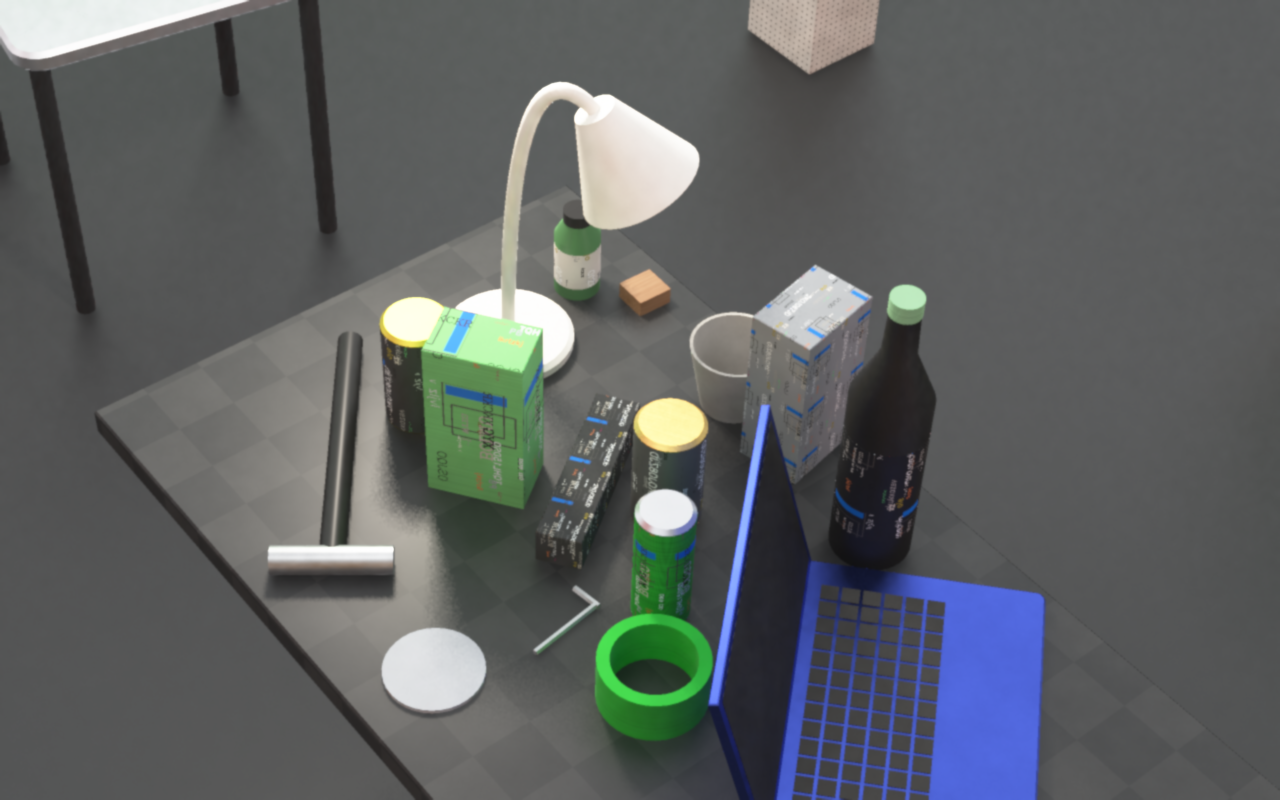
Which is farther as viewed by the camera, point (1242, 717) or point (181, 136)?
point (181, 136)

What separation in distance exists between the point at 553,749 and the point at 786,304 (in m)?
0.452

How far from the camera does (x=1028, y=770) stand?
185.1cm

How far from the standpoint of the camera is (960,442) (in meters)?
3.078

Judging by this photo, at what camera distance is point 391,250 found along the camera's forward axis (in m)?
3.323

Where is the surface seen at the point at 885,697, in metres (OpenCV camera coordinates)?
(0.210, 0.254, 1.899)

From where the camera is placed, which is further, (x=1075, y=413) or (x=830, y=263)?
(x=830, y=263)

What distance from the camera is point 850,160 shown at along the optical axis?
11.509ft

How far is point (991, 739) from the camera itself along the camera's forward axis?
187.3cm

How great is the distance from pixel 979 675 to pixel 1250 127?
6.368ft

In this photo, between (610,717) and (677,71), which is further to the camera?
(677,71)

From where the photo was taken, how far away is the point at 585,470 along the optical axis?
80.34 inches

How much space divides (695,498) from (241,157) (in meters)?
1.670

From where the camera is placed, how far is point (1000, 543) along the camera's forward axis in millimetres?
2949

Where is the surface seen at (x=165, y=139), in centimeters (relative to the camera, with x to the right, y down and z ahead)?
(-74.5, -40.9, 349.1)

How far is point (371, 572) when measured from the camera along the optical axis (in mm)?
1981

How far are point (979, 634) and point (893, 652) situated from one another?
0.266ft
